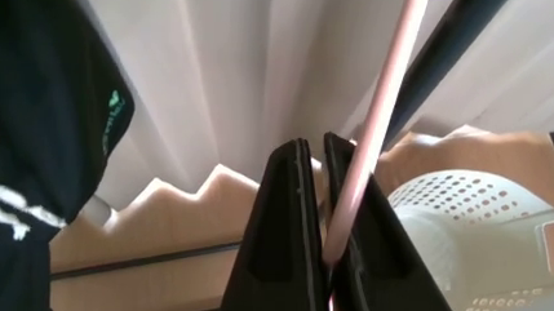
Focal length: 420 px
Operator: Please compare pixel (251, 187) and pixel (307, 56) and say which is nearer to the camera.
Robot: Pixel (307, 56)
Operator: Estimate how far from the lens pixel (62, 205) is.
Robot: 42.2 centimeters
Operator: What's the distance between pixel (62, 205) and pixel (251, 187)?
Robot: 82.9 centimeters
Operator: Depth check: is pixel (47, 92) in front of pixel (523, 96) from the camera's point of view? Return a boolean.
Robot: True
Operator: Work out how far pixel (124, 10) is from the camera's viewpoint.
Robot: 51.9 centimeters
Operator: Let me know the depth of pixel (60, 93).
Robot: 40.6 centimeters
